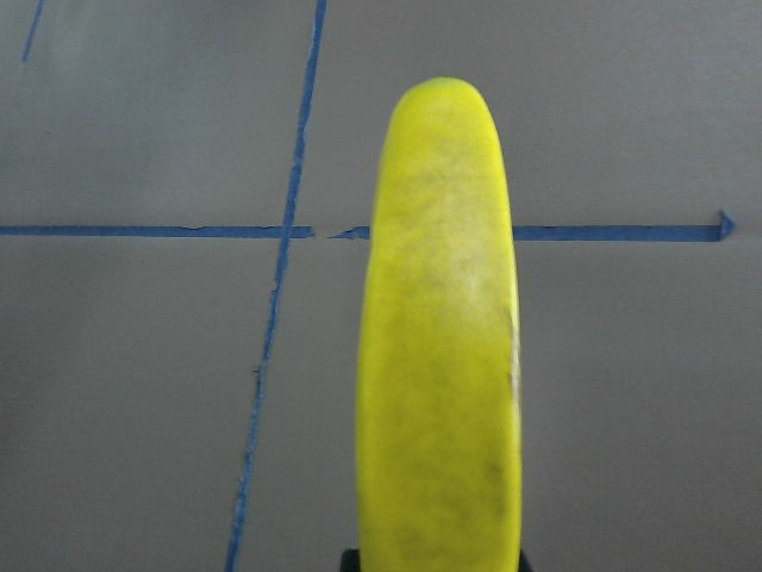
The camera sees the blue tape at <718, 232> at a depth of 328 millimetres.
